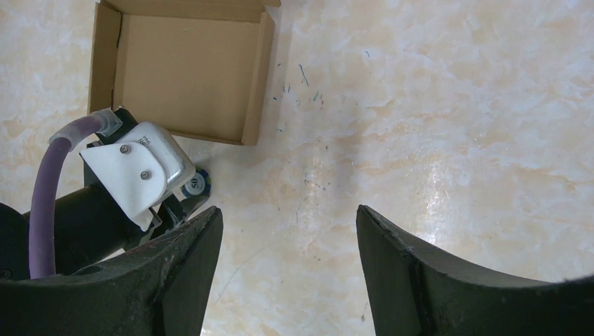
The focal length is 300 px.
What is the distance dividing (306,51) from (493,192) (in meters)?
0.227

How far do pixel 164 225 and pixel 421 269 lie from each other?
0.690 ft

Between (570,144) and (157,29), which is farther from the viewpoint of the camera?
(157,29)

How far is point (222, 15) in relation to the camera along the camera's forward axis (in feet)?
1.060

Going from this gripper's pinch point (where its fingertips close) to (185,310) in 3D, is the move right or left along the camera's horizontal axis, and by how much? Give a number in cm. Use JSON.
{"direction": "left", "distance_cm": 3.3}

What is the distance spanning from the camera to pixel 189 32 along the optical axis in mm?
342

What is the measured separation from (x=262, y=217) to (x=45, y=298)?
0.294 meters

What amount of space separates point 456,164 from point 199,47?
0.297 m

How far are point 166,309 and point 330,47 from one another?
0.285 meters

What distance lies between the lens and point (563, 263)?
26.9cm

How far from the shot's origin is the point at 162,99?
1.163 feet

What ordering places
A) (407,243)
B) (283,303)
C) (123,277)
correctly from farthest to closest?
(283,303) → (407,243) → (123,277)

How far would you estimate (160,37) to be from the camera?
351 mm

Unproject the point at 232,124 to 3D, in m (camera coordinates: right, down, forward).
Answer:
(-0.071, -0.051, 0.335)

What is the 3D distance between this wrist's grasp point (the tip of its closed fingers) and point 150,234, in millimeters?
135

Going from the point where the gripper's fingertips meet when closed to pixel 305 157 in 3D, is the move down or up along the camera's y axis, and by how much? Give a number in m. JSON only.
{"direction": "up", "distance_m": 0.033}

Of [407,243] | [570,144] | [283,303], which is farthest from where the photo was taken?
[283,303]

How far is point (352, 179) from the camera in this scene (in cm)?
31.0

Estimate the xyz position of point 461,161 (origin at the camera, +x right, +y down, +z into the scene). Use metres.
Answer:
(0.155, -0.008, 0.285)

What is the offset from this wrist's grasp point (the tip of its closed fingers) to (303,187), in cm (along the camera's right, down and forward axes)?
(1.1, -0.1, 17.4)

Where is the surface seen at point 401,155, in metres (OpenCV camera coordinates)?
(0.102, -0.014, 0.297)

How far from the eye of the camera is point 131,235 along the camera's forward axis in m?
0.214

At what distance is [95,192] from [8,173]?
0.348 meters

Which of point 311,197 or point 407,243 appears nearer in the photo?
point 407,243

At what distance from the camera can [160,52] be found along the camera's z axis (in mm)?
352

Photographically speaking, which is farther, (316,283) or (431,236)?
(316,283)

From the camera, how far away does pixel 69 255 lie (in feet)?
0.588
